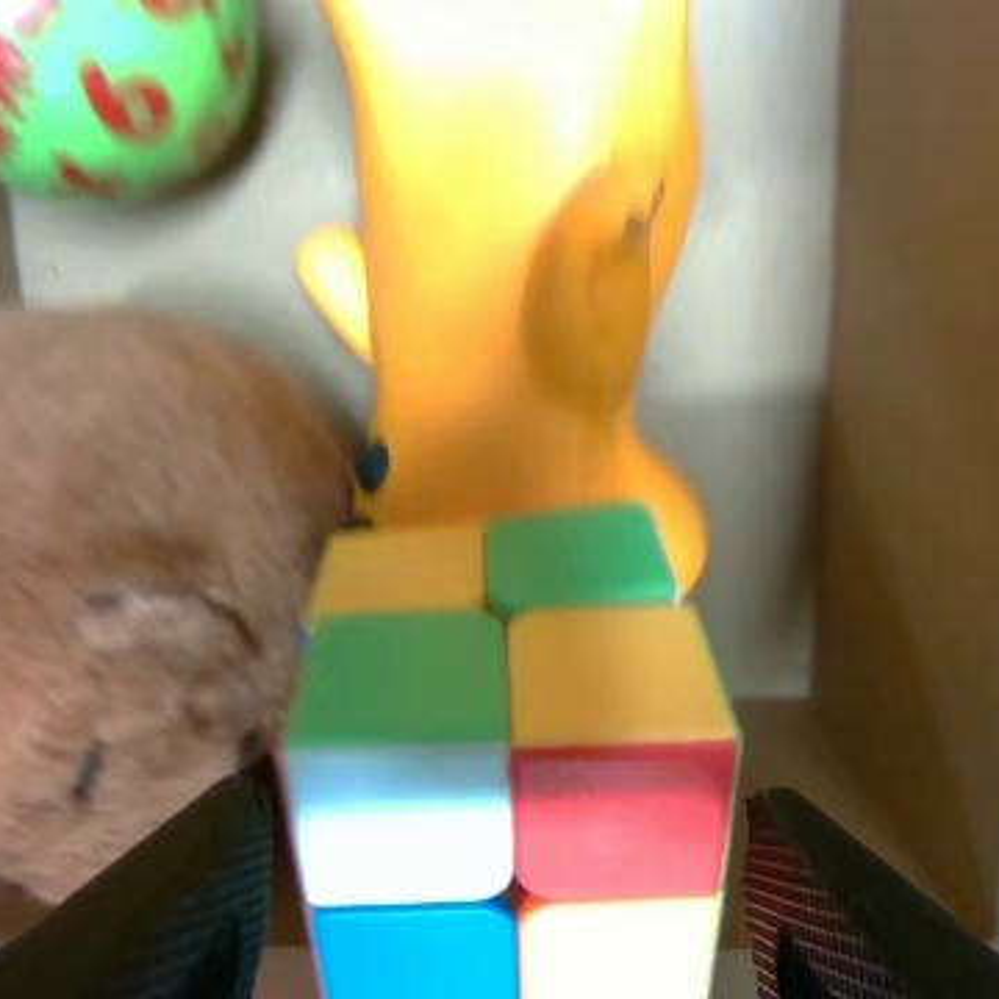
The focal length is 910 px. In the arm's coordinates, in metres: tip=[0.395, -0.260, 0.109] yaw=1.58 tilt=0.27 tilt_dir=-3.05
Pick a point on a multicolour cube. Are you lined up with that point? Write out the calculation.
Multicolour cube: pixel (514, 739)
Going straight down, the gripper lands at: (505, 821)
Offset right in the image ≈ 0.001 m
Offset up in the image ≈ 0.010 m
Image right, in the arm's axes = (cos(yaw), sin(yaw)) = (cos(1.58), sin(1.58)) = (-0.009, 1.000)
Image up, in the arm's axes = (-sin(yaw), cos(yaw)) = (-1.000, -0.009)
Move = offset right × image right + offset up × image up = 0.001 × (-0.009, 1.000) + 0.010 × (-1.000, -0.009) = (-0.010, 0.001) m
Target = tip + move = (0.395, -0.260) + (-0.010, 0.001) = (0.385, -0.259) m
Length of the move = √((-0.010)² + 0.001²) = 0.010 m
Lined up (within 0.02 m)? 0.010 < 0.02, so yes
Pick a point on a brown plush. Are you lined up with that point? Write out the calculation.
Brown plush: pixel (15, 653)
Going straight down, the gripper lands at: (505, 821)
Offset right in the image ≈ -0.062 m
Offset up in the image ≈ 0.011 m
Image right, in the arm's axes = (cos(yaw), sin(yaw)) = (cos(1.58), sin(1.58)) = (-0.009, 1.000)
Image up, in the arm's axes = (-sin(yaw), cos(yaw)) = (-1.000, -0.009)
Move = offset right × image right + offset up × image up = -0.062 × (-0.009, 1.000) + 0.011 × (-1.000, -0.009) = (-0.010, -0.062) m
Target = tip + move = (0.395, -0.260) + (-0.010, -0.062) = (0.385, -0.322) m
Length of the move = √((-0.010)² + (-0.062)²) = 0.063 m
Lined up (within 0.02 m)? 0.063 ≥ 0.02, so no
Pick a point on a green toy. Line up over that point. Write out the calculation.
Green toy: pixel (81, 95)
Going straight down, the gripper lands at: (505, 821)
Offset right in the image ≈ -0.069 m
Offset up in the image ≈ 0.088 m
Image right, in the arm's axes = (cos(yaw), sin(yaw)) = (cos(1.58), sin(1.58)) = (-0.009, 1.000)
Image up, in the arm's axes = (-sin(yaw), cos(yaw)) = (-1.000, -0.009)
Move = offset right × image right + offset up × image up = -0.069 × (-0.009, 1.000) + 0.088 × (-1.000, -0.009) = (-0.087, -0.070) m
Target = tip + move = (0.395, -0.260) + (-0.087, -0.070) = (0.308, -0.330) m
Length of the move = √((-0.087)² + (-0.070)²) = 0.112 m
Lined up before the move (within 0.02 m)? 0.112 ≥ 0.02, so no
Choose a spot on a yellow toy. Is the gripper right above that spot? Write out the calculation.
Yellow toy: pixel (489, 292)
Going straight down, the gripper lands at: (505, 821)
Offset right in the image ≈ -0.004 m
Offset up in the image ≈ 0.057 m
Image right, in the arm's axes = (cos(yaw), sin(yaw)) = (cos(1.58), sin(1.58)) = (-0.009, 1.000)
Image up, in the arm's axes = (-sin(yaw), cos(yaw)) = (-1.000, -0.009)
Move = offset right × image right + offset up × image up = -0.004 × (-0.009, 1.000) + 0.057 × (-1.000, -0.009) = (-0.057, -0.005) m
Target = tip + move = (0.395, -0.260) + (-0.057, -0.005) = (0.338, -0.265) m
Length of the move = √((-0.057)² + (-0.005)²) = 0.057 m
Lined up (within 0.02 m)? 0.057 ≥ 0.02, so no
